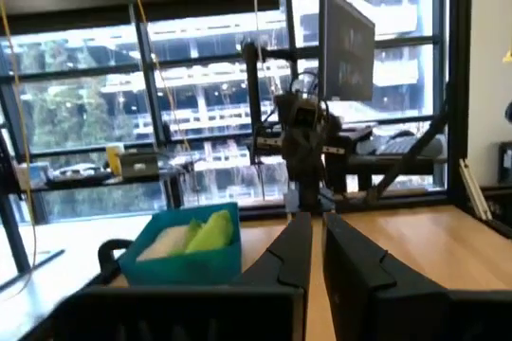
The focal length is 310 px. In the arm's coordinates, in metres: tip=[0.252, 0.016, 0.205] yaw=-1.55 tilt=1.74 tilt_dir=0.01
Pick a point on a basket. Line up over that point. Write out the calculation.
Basket: pixel (184, 263)
Spot straight below the gripper: below the picture
Gap right in the picture ≈ -0.190 m
Gap up in the picture ≈ 0.334 m
Picture right, in the arm's axes = (cos(yaw), sin(yaw)) = (cos(-1.55), sin(-1.55)) = (0.021, -1.000)
Picture up, in the arm's axes = (-sin(yaw), cos(yaw)) = (1.000, 0.021)
Move = gap right · picture right + gap up · picture up = -0.190 · (0.021, -1.000) + 0.334 · (1.000, 0.021) = (0.330, 0.197) m
Goal = tip + move = (0.252, 0.016) + (0.330, 0.197) = (0.582, 0.213) m
Length of the move = √(0.330² + 0.197²) = 0.384 m
Lined up already (within 0.02 m)? 0.384 ≥ 0.02, so no
